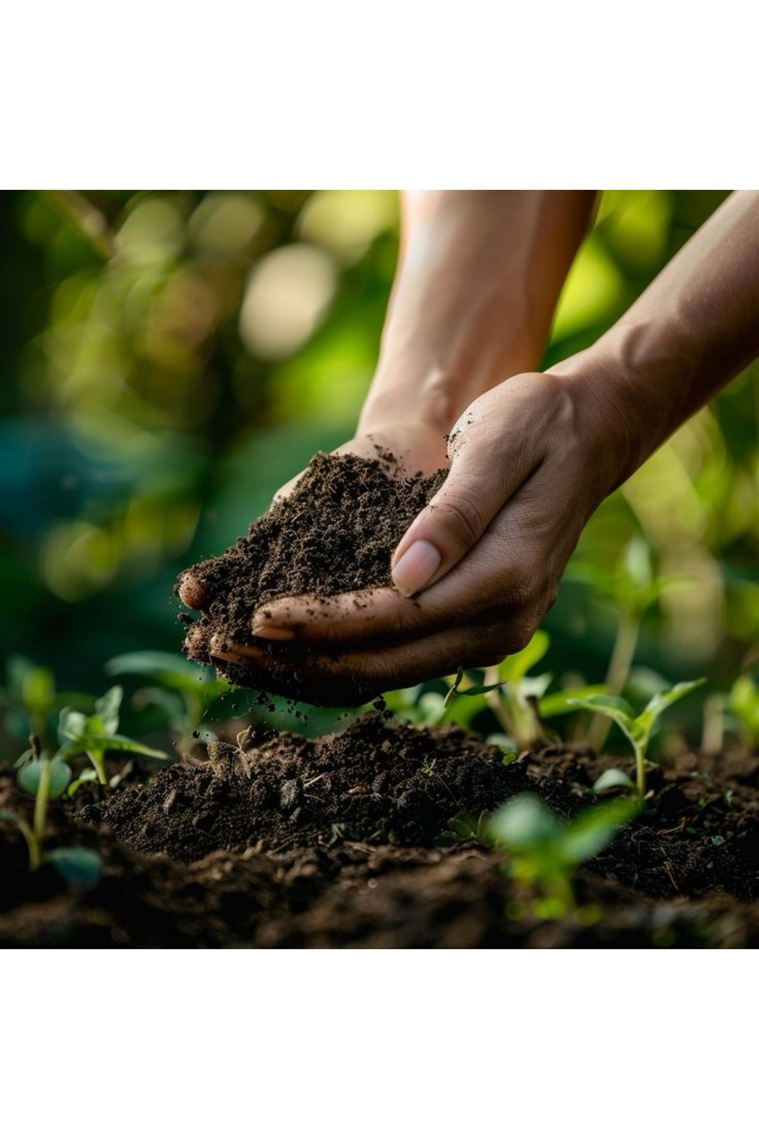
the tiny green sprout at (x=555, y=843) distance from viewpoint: 69.5cm
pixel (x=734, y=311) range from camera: 87.0cm
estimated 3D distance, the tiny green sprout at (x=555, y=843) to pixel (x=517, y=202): 46.0cm
